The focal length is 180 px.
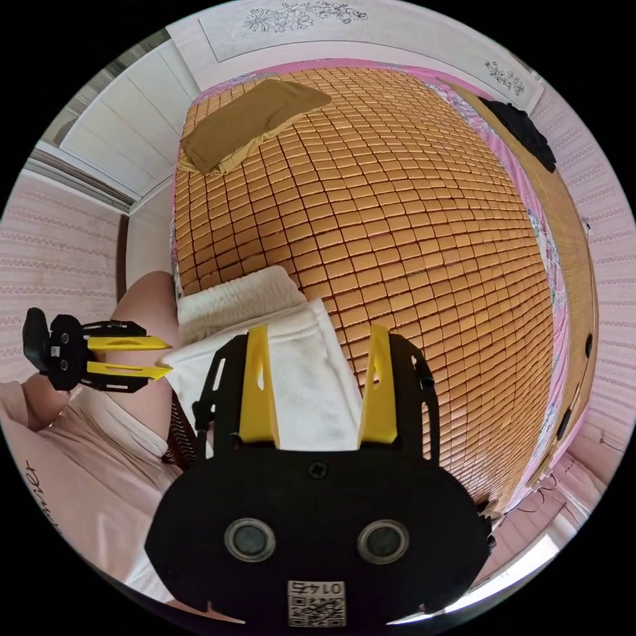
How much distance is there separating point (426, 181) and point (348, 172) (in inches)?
5.97

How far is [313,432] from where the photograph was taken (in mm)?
250

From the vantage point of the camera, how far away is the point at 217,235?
0.254 meters

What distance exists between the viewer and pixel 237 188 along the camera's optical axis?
0.814ft

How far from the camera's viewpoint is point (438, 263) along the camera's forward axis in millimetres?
259

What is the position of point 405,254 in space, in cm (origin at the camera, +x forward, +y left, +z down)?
(25.8, -13.4, -11.2)

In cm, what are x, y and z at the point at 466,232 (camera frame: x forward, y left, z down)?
(25.5, -27.8, -17.6)

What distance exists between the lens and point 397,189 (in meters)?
0.248

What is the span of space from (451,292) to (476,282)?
0.220 ft

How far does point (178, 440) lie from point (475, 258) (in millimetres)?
866

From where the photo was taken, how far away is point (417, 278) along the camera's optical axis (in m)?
0.262

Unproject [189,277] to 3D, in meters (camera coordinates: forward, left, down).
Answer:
(0.259, 0.220, -0.080)

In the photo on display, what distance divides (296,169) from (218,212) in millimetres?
151

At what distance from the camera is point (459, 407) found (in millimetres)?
279

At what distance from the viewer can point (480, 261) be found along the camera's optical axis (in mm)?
257

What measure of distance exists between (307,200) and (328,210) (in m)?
0.038

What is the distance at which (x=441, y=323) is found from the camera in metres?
0.267

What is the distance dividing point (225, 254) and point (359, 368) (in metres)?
0.272
